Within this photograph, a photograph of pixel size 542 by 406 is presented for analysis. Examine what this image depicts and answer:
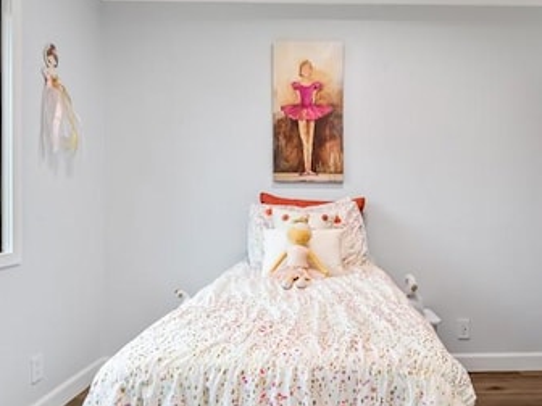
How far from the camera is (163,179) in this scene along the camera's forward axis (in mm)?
3249

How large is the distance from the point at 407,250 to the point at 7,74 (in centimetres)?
234

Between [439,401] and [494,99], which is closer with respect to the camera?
[439,401]

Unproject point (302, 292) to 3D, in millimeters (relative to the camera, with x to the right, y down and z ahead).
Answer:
(151, 404, 2194)

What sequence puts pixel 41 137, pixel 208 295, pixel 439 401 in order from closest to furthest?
pixel 439 401
pixel 208 295
pixel 41 137

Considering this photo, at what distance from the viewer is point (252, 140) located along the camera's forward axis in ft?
10.5

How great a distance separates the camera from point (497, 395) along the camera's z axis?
2.62m

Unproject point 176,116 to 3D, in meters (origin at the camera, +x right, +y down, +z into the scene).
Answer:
(-0.58, -0.55, 3.24)

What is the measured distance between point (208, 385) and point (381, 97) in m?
2.27

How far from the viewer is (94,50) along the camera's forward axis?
3186 millimetres

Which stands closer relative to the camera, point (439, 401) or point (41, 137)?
point (439, 401)

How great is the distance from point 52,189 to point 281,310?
4.91ft

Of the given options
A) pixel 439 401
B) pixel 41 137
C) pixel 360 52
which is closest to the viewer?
pixel 439 401

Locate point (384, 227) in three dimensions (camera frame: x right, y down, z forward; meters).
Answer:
(0.74, 0.16, 3.09)

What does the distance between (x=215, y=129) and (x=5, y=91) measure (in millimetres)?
1180

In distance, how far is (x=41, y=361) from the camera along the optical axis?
2577mm

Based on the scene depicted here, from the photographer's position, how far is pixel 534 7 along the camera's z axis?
2997 mm

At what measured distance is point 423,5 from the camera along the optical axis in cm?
306

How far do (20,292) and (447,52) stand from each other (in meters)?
2.75

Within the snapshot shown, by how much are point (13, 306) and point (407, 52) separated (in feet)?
8.51

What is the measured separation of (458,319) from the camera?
3.04 m

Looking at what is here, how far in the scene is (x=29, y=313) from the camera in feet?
8.18

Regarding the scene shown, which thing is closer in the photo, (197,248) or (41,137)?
(41,137)
